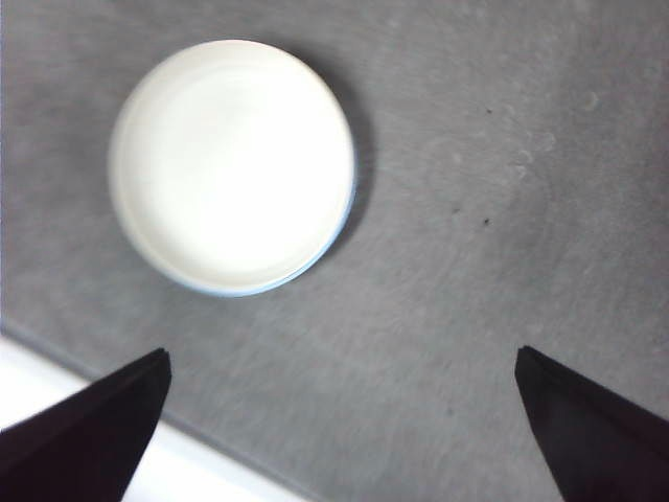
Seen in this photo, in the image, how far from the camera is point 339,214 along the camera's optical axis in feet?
1.225

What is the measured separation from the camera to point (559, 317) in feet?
1.145

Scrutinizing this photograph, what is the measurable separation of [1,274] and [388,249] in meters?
0.378

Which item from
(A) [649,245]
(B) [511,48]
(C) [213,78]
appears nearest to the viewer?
(A) [649,245]

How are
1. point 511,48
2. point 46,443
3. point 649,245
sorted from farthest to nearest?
point 511,48 → point 649,245 → point 46,443

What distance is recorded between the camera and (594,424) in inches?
3.52

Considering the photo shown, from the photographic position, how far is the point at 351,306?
382 millimetres

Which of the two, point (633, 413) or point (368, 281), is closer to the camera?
point (633, 413)

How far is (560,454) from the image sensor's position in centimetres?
10.2

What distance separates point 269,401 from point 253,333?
0.188ft

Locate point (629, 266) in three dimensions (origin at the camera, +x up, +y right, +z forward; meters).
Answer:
(-0.012, 0.207, 0.342)

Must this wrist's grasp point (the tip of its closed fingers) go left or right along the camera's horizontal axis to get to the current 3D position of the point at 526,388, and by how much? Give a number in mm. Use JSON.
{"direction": "right", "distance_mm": 44}

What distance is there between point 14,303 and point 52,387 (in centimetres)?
9.0

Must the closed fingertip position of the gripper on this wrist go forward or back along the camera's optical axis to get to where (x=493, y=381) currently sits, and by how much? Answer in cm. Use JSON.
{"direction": "forward", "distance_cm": 23.2}

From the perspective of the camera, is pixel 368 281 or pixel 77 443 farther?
pixel 368 281

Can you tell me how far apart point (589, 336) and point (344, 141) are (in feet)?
0.769

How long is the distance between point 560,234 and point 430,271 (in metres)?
0.100

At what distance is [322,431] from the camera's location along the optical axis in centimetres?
38.0

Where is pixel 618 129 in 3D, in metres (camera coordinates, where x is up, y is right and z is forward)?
(0.089, 0.204, 0.351)

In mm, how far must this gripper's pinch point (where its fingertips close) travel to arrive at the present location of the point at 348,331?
261

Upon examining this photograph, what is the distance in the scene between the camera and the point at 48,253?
0.450 m

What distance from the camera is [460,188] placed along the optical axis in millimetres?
371

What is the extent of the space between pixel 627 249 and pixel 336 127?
236 millimetres

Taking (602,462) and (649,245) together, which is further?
(649,245)

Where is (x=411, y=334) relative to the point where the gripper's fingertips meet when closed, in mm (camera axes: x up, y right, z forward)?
(-37, 53, 247)

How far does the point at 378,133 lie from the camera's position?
1.276 feet

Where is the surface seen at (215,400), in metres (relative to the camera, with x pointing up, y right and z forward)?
(-0.128, -0.108, 0.402)
